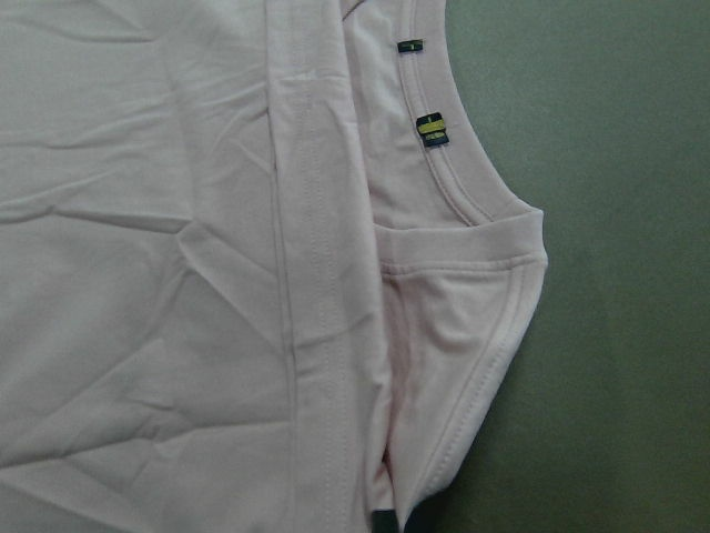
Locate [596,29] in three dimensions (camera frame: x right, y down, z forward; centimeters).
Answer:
(11.6, -11.4, 24.8)

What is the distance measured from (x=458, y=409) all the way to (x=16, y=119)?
10.39 inches

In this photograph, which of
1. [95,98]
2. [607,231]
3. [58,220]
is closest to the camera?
[607,231]

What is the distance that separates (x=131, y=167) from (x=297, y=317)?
0.375ft

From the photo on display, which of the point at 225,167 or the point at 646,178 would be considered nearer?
the point at 646,178

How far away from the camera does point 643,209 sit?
216mm

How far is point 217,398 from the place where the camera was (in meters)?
0.21

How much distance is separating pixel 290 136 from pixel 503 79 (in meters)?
0.10

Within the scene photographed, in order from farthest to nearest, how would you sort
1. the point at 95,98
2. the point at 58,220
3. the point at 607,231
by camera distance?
the point at 95,98 > the point at 58,220 > the point at 607,231

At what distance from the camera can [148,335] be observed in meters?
0.22

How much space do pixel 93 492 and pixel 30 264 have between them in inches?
4.26

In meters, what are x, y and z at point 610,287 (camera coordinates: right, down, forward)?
(0.103, 0.009, 0.207)

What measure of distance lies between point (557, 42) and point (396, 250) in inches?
5.18

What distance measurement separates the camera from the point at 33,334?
0.23m

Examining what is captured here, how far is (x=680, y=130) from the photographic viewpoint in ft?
0.74

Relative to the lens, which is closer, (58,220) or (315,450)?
(315,450)

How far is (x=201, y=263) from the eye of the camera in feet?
0.75

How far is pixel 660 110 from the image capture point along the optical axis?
0.23 metres

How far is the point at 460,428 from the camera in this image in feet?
0.64

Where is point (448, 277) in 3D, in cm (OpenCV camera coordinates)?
(3.9, 0.5, 21.6)

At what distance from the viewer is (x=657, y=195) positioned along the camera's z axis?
0.22 m

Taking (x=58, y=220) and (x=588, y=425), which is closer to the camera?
(x=588, y=425)
